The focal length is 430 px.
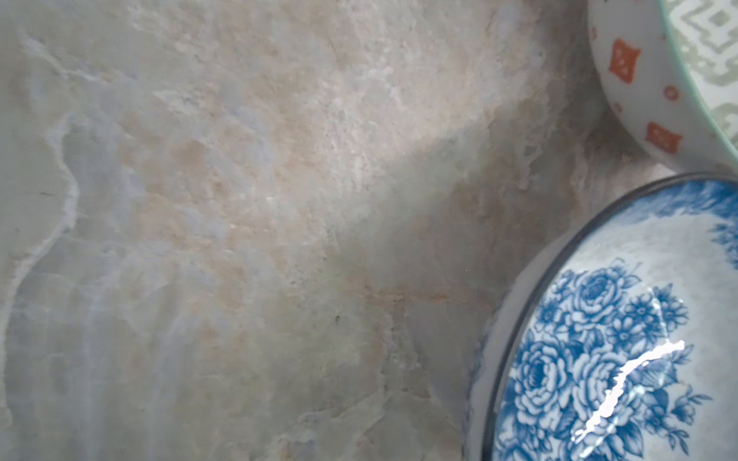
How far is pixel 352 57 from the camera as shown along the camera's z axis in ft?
0.448

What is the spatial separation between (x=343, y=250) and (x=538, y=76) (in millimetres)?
90

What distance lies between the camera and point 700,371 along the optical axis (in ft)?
0.431

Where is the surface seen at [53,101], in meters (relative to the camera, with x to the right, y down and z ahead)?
(-0.080, -0.031, 0.120)

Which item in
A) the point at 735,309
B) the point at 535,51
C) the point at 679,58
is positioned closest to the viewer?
the point at 679,58

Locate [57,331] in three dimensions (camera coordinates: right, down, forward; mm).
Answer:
(-80, 25, 116)

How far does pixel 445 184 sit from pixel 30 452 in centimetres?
13.3

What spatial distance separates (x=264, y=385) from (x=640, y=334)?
0.405ft

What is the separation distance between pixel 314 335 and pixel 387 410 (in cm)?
3.2

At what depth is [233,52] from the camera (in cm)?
12.9

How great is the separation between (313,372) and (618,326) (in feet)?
0.334

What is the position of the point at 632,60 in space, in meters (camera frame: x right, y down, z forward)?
(0.067, -0.040, 0.105)

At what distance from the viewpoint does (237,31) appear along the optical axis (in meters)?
0.130

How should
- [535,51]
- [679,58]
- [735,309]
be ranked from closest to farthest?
[679,58], [735,309], [535,51]

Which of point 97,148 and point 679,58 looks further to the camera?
point 97,148

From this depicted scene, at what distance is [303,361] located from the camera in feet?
0.420

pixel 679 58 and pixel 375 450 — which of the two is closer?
pixel 679 58

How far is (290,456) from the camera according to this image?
126 mm

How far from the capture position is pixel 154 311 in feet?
0.397

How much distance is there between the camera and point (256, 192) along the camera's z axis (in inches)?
5.05

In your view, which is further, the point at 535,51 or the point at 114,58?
the point at 535,51

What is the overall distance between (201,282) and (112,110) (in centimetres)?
4.8

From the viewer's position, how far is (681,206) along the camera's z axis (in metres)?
0.099
